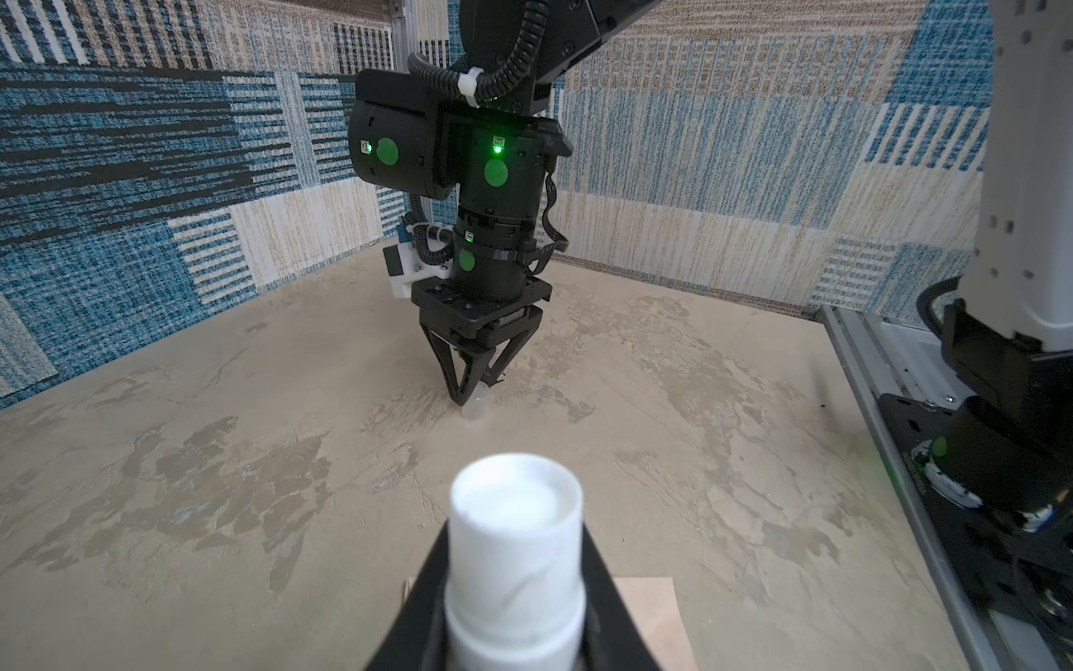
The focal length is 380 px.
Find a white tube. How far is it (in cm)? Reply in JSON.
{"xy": [516, 588], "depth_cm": 5.8}
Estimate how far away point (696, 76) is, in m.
0.506
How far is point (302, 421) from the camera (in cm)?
33.2
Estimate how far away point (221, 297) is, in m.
0.510
